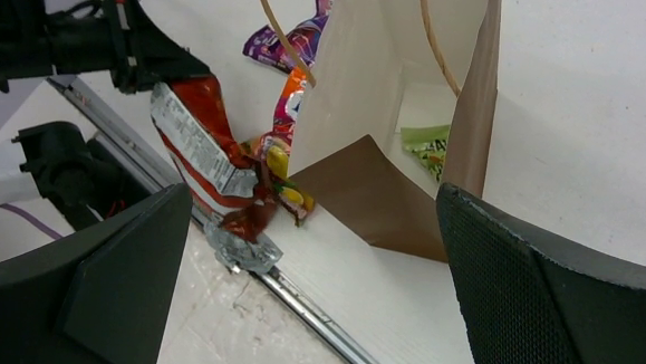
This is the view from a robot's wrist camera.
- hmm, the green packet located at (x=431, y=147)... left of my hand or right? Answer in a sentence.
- The side of the gripper that the green packet located at (x=431, y=147) is on is the right.
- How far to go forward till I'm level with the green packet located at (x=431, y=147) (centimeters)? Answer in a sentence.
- Ignoring sideways offset, the green packet located at (x=431, y=147) is ahead of the fingertips along the gripper's pointing direction by 22.0 centimeters.
